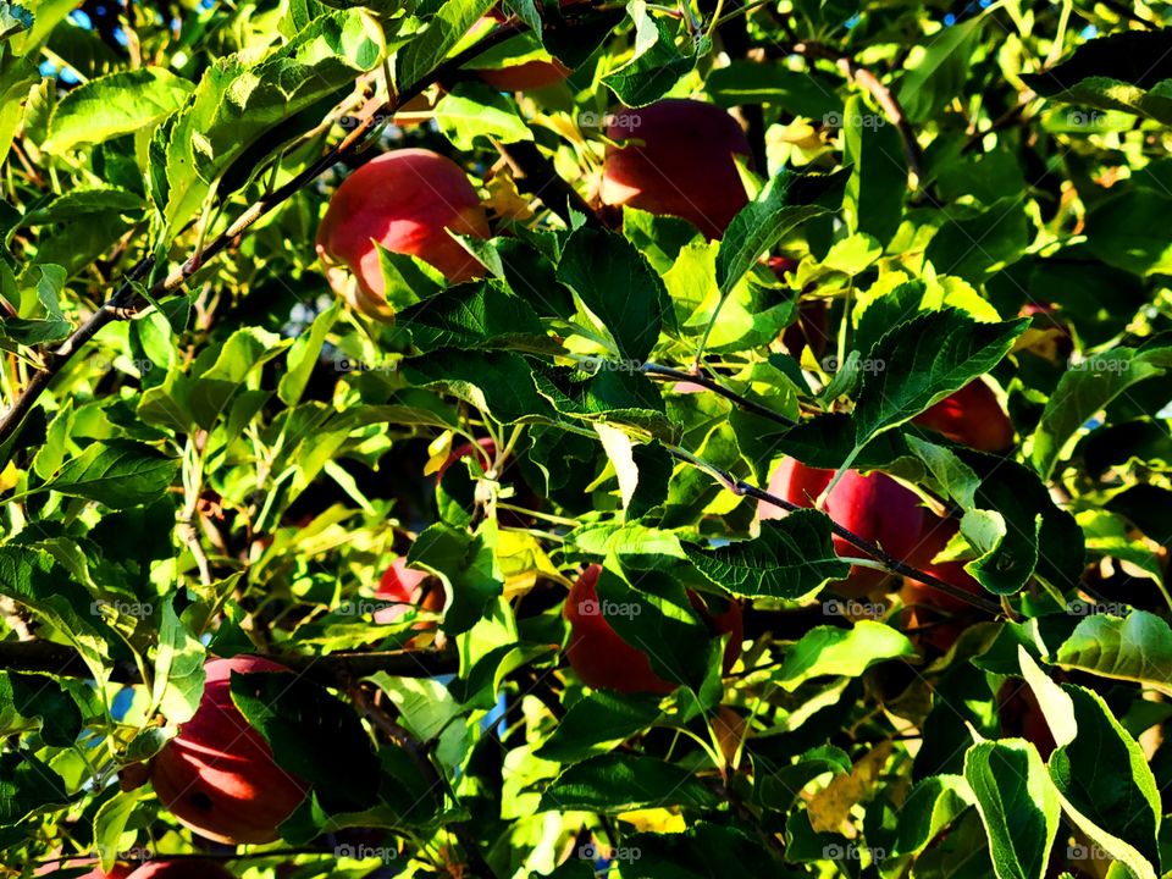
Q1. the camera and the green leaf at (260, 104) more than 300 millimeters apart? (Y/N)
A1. Y

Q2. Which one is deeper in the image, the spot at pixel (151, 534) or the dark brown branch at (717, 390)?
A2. The more distant is the spot at pixel (151, 534).

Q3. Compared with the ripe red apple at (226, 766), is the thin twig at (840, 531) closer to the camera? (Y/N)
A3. Y

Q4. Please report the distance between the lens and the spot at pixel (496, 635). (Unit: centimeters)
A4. Approximately 85.0 centimeters.

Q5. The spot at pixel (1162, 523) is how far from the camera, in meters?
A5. The camera is 0.853 meters from the spot at pixel (1162, 523).

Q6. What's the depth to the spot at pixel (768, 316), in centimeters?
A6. Estimated at 73.3 centimeters.

